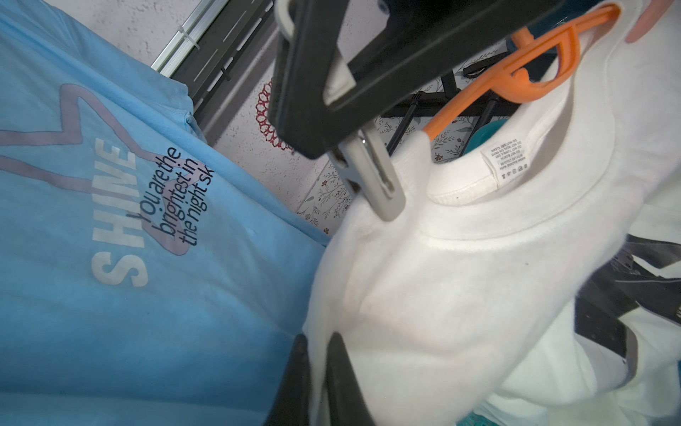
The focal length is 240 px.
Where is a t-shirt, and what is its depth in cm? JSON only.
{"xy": [443, 289], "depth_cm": 11.1}
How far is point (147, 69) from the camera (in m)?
0.305
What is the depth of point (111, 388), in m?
0.115
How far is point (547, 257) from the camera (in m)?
0.119
